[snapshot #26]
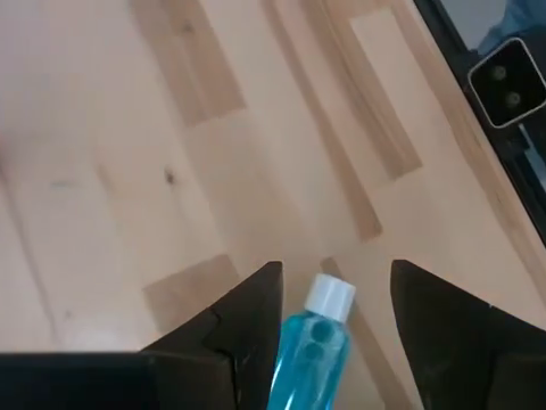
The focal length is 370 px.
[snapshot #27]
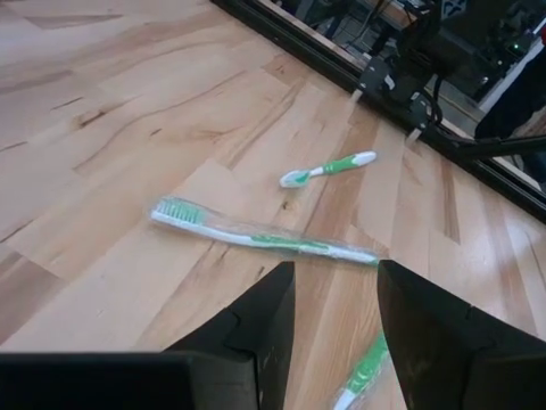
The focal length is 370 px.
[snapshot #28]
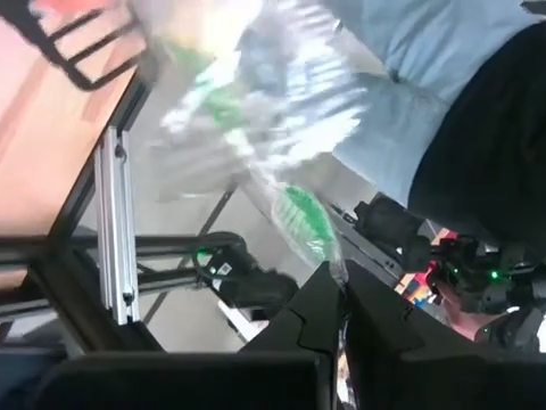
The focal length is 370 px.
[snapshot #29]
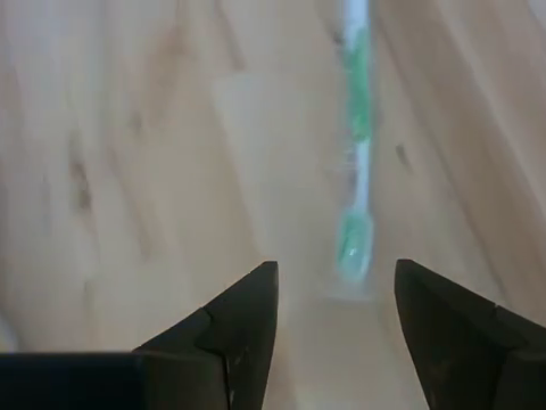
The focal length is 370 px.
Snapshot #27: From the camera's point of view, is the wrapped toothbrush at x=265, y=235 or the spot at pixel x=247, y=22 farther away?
the spot at pixel x=247, y=22

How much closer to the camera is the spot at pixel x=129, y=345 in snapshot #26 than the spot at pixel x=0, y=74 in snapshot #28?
4.8 cm

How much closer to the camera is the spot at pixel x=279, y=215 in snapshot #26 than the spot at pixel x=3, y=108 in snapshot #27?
5.5 cm

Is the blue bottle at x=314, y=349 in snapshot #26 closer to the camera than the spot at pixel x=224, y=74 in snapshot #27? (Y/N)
Y

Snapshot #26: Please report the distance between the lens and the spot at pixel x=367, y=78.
22.8 cm

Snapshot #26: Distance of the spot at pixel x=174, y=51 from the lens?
21.7 cm

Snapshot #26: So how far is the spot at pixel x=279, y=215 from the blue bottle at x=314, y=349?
7.1 cm

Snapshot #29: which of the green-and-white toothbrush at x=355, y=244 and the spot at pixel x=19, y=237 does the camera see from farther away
the spot at pixel x=19, y=237

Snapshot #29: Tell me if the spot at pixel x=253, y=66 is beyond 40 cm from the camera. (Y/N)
N

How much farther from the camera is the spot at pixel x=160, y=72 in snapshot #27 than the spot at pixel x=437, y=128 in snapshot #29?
19.8 cm

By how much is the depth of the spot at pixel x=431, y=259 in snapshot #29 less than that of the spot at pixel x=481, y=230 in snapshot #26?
5.5 cm

